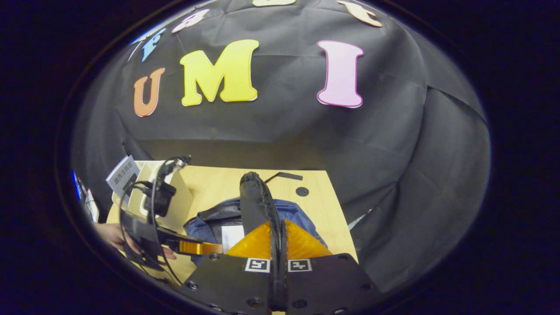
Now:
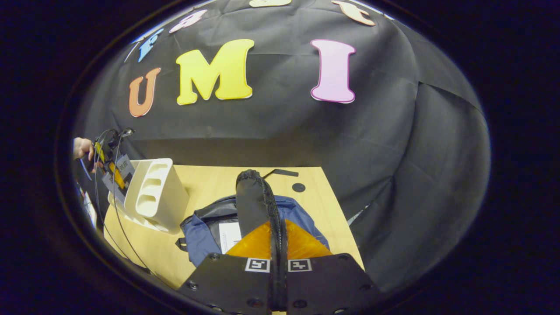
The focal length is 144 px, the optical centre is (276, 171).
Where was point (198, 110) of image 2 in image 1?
[203, 111]
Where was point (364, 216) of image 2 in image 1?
[366, 220]
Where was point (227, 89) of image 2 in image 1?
[232, 90]
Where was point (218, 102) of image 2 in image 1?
[222, 104]
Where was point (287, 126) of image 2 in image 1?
[292, 130]
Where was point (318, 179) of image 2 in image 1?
[322, 183]
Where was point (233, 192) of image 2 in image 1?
[237, 195]
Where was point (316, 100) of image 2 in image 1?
[322, 104]
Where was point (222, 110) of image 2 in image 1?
[227, 112]
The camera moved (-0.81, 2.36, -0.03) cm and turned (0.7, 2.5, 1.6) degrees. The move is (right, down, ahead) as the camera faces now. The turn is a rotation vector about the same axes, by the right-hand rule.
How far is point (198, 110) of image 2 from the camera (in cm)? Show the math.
Match in image 1: (203, 111)
Lens distortion: too large to triangulate
Depth: about 50.2 cm
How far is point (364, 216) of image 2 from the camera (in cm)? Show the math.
Match in image 1: (366, 220)
Lens distortion: too large to triangulate
Depth: about 87.6 cm
